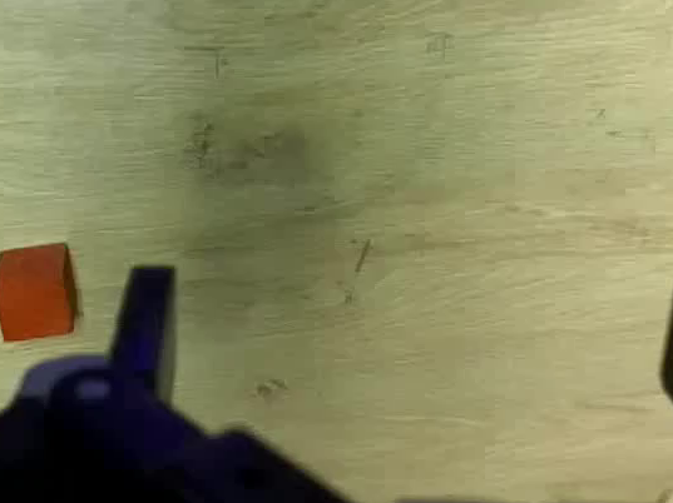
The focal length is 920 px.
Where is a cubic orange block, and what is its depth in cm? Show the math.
Location: (31, 279)
Endpoints: (28, 246), (40, 337)
Size in the image = sqrt((40 - 28)^2 + (337 - 246)^2) = 92 px
Actual size: about 5.3 cm
Distance from the camera = focal length * actual size / size in the image = 920 * 5.3 / 92 = 53.0 cm
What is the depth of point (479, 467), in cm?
62.1
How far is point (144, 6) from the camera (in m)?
0.48
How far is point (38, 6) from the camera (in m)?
0.47
